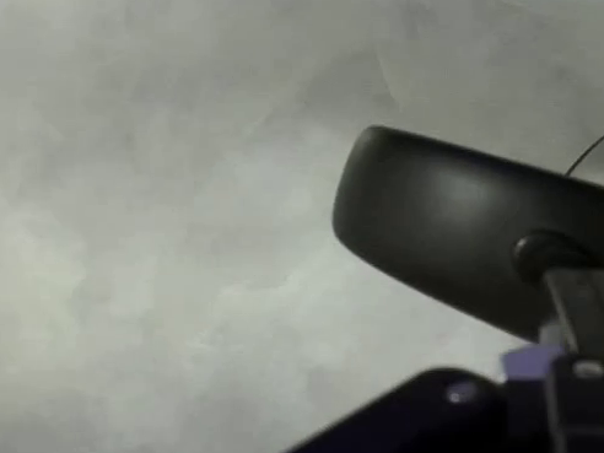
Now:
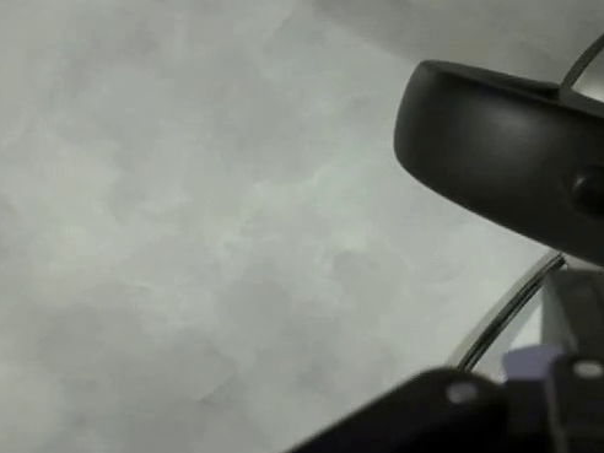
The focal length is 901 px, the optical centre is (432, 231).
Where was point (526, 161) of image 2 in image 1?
[473, 224]
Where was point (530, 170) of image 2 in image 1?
[478, 233]
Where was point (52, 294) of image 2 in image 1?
[4, 401]
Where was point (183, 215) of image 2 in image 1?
[148, 320]
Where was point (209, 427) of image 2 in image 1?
out of view
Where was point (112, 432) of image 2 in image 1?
out of view
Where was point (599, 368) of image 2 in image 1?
on the gripper
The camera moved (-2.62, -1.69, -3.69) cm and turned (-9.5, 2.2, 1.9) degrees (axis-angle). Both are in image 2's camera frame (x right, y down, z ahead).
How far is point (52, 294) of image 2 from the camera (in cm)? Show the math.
Same point in image 1: (4, 401)
Lens distortion: small
With the camera's turn undone = (4, 401) rotated by (9.5, -2.2, -1.9) degrees = (-27, 266)
Disparity in x = -27 - 52 = -79 px
Pixels from centre = -27 - 432 = -459 px
Depth = (focal length * move right - pixels from centre * move ahead) / disparity = (901 * (-2.62) - (-459) * (-3.69)) / (-79) = (-2360.62 - 1693.71) / (-79) = -4054.33 / (-79) = 51.3 cm
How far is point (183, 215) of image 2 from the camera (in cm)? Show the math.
Same point in image 1: (148, 320)
Lens distortion: small
With the camera's turn undone = (148, 320) rotated by (9.5, -2.2, -1.9) degrees = (111, 180)
Disparity in x = 111 - 183 = -72 px
Pixels from centre = 111 - 432 = -321 px
Depth = (focal length * move right - pixels from centre * move ahead) / disparity = (901 * (-2.62) - (-321) * (-3.69)) / (-72) = (-2360.62 - 1184.49) / (-72) = -3545.11 / (-72) = 49.2 cm
